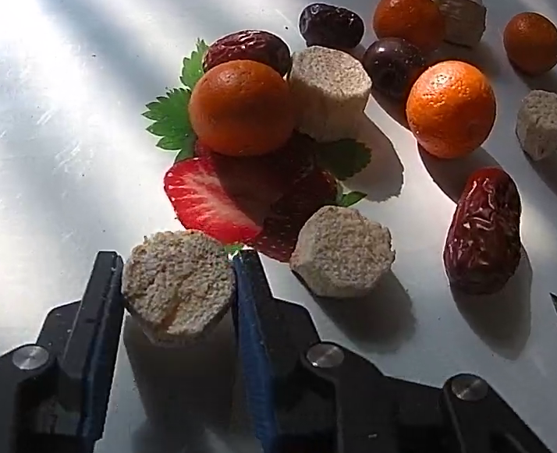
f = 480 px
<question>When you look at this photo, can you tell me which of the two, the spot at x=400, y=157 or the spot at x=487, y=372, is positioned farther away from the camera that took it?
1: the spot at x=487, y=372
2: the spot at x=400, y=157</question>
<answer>2: the spot at x=400, y=157</answer>
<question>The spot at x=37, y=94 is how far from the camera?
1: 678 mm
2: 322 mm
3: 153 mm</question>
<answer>3: 153 mm</answer>
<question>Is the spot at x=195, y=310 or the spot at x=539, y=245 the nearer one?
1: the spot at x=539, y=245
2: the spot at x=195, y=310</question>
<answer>2: the spot at x=195, y=310</answer>
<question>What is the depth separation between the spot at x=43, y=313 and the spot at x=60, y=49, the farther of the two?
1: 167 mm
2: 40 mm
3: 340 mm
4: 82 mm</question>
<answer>2: 40 mm</answer>
